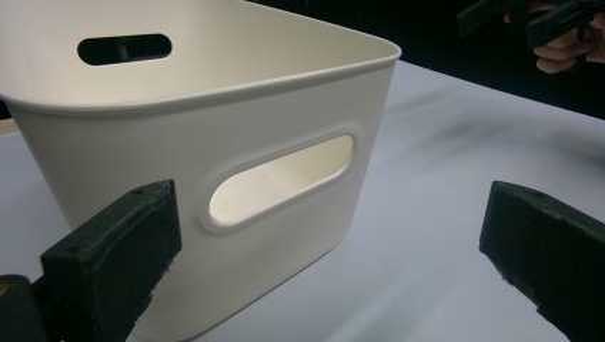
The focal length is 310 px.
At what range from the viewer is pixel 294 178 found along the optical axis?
29.1 cm

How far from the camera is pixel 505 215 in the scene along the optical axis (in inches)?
2.73

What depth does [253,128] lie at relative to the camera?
0.408 feet

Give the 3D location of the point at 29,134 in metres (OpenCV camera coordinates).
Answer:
(-0.088, -0.012, 0.099)

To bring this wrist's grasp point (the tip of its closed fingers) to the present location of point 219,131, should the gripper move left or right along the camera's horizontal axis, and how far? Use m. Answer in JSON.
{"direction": "left", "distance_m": 0.041}

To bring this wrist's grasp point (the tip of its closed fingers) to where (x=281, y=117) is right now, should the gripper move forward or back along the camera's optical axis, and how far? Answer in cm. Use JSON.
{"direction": "forward", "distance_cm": 1.9}

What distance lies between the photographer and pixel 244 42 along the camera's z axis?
285 millimetres

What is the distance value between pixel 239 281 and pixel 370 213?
0.476 feet

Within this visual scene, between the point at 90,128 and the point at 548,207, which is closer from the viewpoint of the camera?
the point at 548,207

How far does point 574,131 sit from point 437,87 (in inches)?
8.77

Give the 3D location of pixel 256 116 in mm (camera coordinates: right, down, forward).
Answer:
(-18, -21, 122)

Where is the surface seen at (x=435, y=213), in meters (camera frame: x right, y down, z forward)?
(0.124, 0.039, 0.283)

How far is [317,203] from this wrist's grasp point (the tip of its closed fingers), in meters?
0.07

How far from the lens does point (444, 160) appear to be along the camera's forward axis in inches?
14.35

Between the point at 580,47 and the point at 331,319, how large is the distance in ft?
1.21

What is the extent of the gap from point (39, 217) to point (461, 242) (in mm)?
342

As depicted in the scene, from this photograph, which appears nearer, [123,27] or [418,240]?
[418,240]

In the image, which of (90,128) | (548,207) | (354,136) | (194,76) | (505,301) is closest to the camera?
(548,207)

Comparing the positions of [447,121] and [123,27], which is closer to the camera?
[123,27]

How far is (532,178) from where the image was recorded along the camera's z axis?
0.34 m

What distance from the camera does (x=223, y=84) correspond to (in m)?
0.33

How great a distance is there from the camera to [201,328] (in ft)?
0.56

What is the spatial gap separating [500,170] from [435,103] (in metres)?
0.20

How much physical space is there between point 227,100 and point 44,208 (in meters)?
0.24

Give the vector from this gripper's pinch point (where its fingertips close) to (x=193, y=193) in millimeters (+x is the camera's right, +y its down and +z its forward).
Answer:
(-53, 2, 8)

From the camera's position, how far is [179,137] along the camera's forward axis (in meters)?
0.10

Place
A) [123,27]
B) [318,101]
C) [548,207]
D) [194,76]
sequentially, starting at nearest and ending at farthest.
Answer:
1. [548,207]
2. [318,101]
3. [123,27]
4. [194,76]
